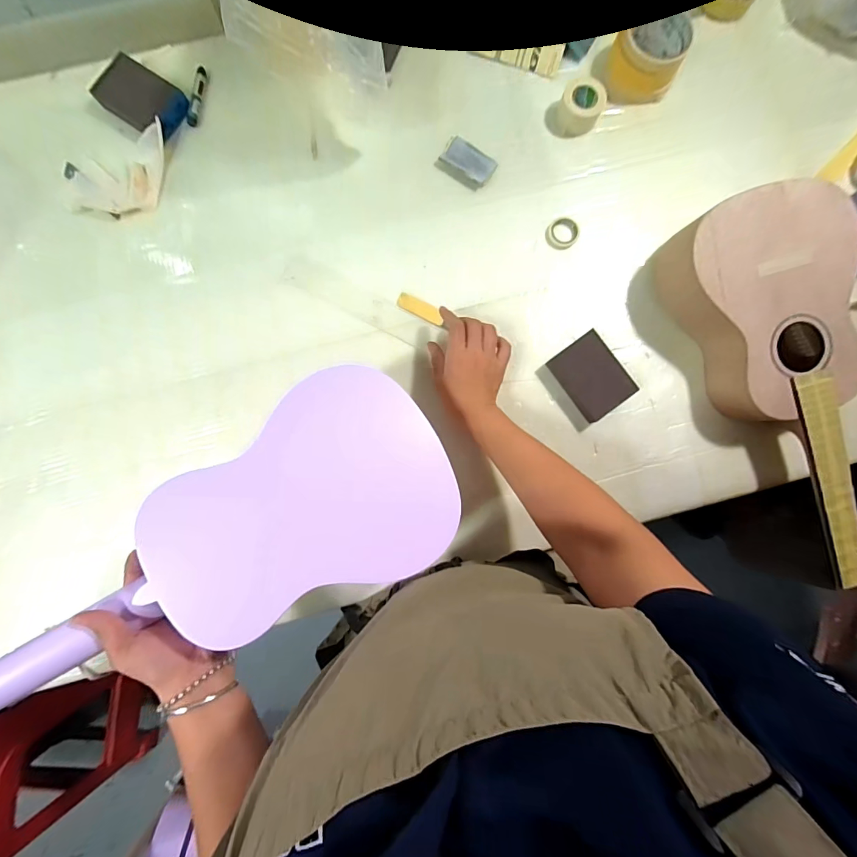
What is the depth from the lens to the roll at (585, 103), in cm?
52.9
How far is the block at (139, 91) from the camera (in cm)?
50.9
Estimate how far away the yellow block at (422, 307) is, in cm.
51.5
